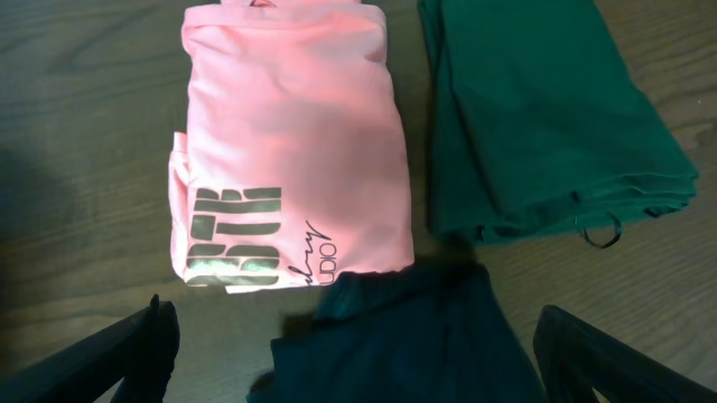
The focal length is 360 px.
**Question:** Compare pixel column 230, row 312 with pixel column 171, row 330: which one is closer to the camera?
**Answer:** pixel column 171, row 330

**Question:** Tell me if pixel column 371, row 372 is nearer to the camera than 20 in. Answer yes or no.
**Answer:** Yes.

**Question:** How far do you reckon pixel column 171, row 330 is from pixel column 249, row 140 (inches)?
**Answer:** 8.1

**Question:** Guess how far pixel column 566, row 96 is from the lens. Use inches.
**Answer:** 11.0

**Question:** From this vantage point, how far off is pixel column 506, row 340 (inches)?
**Answer:** 8.8

**Question:** Find the distance between pixel column 380, row 167 and the camera. Use inches.
**Answer:** 10.8

